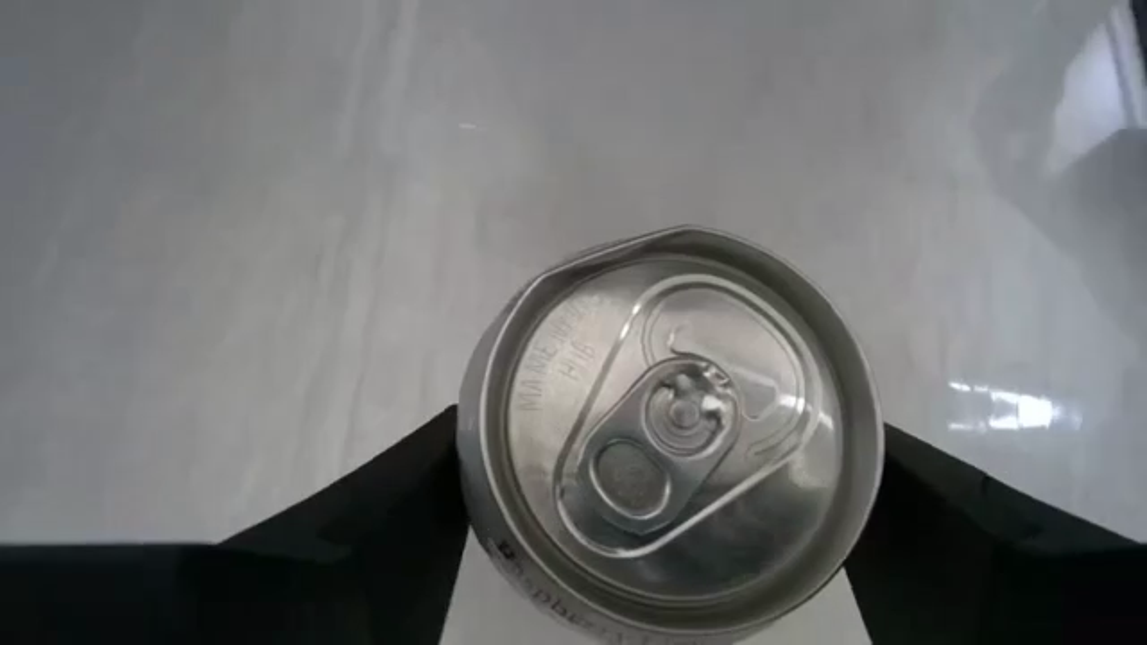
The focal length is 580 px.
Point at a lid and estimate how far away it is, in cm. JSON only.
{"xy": [678, 402], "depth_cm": 8.1}
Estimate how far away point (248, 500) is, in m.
0.183
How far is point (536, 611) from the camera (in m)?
0.182
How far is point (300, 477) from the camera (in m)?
0.186
